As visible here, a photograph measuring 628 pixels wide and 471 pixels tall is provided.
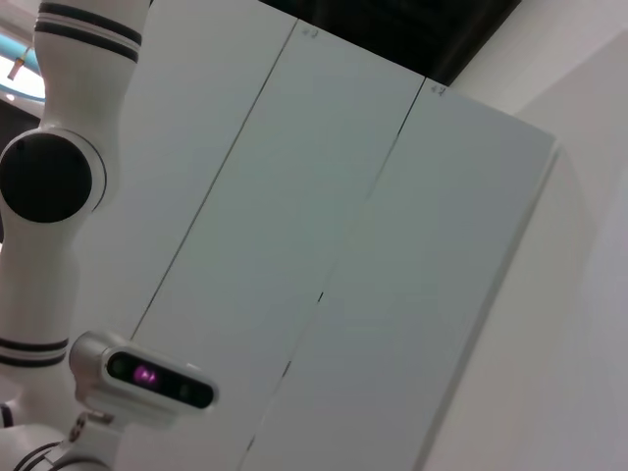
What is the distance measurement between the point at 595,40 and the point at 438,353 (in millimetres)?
769

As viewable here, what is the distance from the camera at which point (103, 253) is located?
1.202 m

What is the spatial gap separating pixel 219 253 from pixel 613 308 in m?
0.737

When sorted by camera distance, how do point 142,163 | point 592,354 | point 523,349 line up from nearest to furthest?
point 592,354 < point 523,349 < point 142,163

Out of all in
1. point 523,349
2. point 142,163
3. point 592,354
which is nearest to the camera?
point 592,354

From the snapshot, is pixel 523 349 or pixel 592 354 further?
pixel 523 349

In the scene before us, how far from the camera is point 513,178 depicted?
4.229 feet

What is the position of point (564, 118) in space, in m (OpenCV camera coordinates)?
(0.522, -0.257, 1.283)

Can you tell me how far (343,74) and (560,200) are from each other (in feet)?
1.758

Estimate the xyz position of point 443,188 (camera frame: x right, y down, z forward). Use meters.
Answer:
(0.263, -0.106, 1.279)

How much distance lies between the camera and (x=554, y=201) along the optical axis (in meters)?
1.141

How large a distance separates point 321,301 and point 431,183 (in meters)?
0.350

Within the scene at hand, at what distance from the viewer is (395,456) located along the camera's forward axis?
1171 mm

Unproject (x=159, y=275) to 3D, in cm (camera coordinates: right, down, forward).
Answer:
(-32.7, 7.5, 120.7)

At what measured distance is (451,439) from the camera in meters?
1.100

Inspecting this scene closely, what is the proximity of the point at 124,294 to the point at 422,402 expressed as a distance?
63.4cm

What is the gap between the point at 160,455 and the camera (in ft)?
3.773

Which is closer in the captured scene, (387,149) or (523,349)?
(523,349)

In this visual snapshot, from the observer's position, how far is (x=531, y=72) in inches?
65.47

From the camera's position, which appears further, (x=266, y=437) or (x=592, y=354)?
(x=266, y=437)

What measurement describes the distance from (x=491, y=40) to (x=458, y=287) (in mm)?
1513

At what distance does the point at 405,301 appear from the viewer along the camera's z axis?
4.027 ft

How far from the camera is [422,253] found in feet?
4.097
